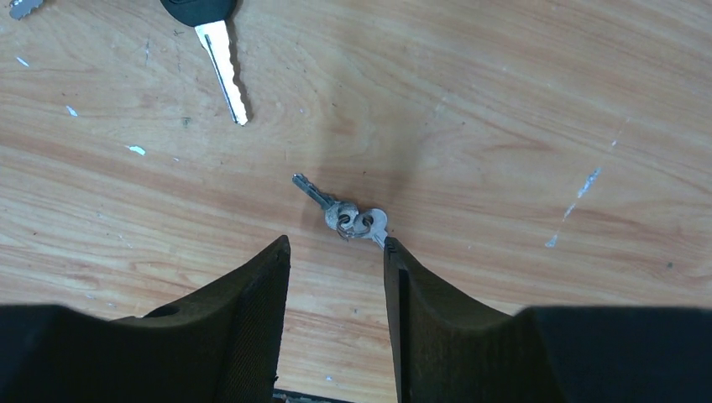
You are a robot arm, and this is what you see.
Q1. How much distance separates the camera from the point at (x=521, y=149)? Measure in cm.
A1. 15

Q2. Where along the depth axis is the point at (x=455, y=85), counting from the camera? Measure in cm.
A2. 14

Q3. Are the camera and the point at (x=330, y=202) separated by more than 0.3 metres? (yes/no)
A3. No

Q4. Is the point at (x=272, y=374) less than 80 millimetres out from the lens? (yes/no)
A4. No

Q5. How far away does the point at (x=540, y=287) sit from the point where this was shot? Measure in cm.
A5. 18

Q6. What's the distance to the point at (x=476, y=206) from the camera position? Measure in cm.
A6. 16

